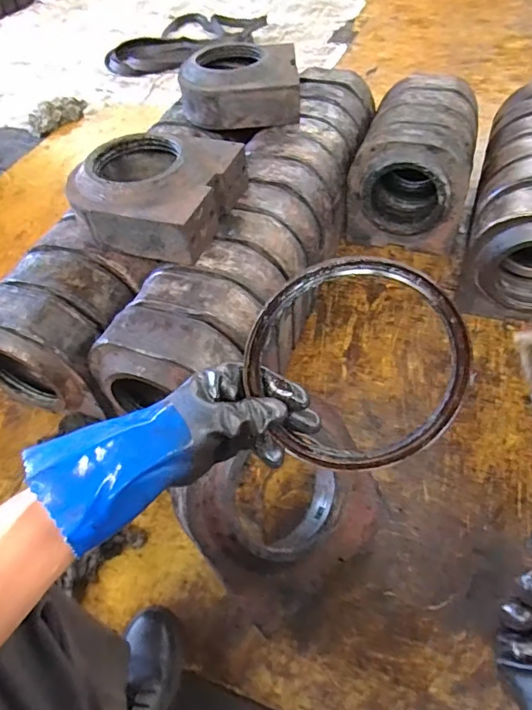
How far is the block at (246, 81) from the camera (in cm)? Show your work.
Edge pixels: (179, 86), (299, 86)
Physical size: about 31.1 cm
Size in pixels = 299 - 179 = 120 px
Focal length: about 480 px
Depth = focal length * physical size / size in pixels = 480 * 31.1 / 120 = 124.4 cm
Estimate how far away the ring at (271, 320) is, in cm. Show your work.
Edge pixels: (243, 363), (471, 363)
Physical size: about 20.3 cm
Size in pixels = 471 - 243 = 228 px
Depth = focal length * physical size / size in pixels = 480 * 20.3 / 228 = 42.7 cm
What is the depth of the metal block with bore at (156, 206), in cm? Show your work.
Edge pixels: (65, 190), (246, 188)
Physical size: about 36.2 cm
Size in pixels = sqrt((246 - 65)^2 + (190 - 188)^2) = 181 px
Depth = focal length * physical size / size in pixels = 480 * 36.2 / 181 = 96.0 cm
